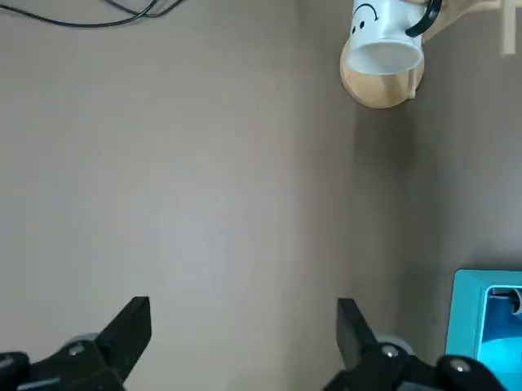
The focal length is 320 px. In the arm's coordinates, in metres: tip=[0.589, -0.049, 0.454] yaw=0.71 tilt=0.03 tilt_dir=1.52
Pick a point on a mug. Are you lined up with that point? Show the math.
Mug: pixel (388, 28)
Spot straight below the gripper: (257, 201)
Offset right in the picture ≈ 0.157 m
Offset up in the picture ≈ 0.228 m
Picture right, in the arm's axes = (cos(yaw), sin(yaw)) = (cos(0.71), sin(0.71)) = (0.758, 0.652)
Picture up, in the arm's axes = (-sin(yaw), cos(yaw)) = (-0.652, 0.758)
Move = offset right × picture right + offset up × picture up = 0.157 × (0.758, 0.652) + 0.228 × (-0.652, 0.758) = (-0.030, 0.275) m
Target = tip + move = (0.589, -0.049) + (-0.030, 0.275) = (0.559, 0.226) m
Length of the move = √((-0.030)² + 0.275²) = 0.277 m
Lined up (within 0.02 m)? 0.277 ≥ 0.02, so no
